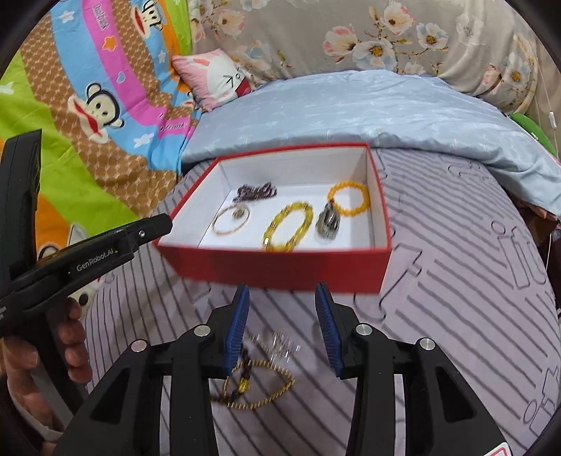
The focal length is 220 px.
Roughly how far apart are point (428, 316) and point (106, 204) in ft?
1.806

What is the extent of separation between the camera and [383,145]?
13.85 inches

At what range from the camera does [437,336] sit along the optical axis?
0.137 m

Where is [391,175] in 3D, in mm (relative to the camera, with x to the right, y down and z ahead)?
(170, -95, 299)

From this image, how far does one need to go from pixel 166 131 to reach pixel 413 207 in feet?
2.196

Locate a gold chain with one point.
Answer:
(261, 388)

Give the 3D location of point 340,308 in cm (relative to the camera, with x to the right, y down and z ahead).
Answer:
(2.7, 3.3, 9.2)

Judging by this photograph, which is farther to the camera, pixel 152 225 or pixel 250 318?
pixel 250 318

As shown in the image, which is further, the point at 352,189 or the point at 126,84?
the point at 126,84

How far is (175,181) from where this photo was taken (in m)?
0.474

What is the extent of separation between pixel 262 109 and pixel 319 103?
0.182 m

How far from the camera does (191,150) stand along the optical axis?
479 mm

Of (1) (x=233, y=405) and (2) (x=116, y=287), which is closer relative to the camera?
(1) (x=233, y=405)

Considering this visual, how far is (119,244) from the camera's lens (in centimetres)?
9.9

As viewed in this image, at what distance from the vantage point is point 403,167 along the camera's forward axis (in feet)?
1.004

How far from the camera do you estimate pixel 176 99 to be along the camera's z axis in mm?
678

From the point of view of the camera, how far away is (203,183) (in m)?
0.291

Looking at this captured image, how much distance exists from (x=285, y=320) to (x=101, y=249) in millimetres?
160
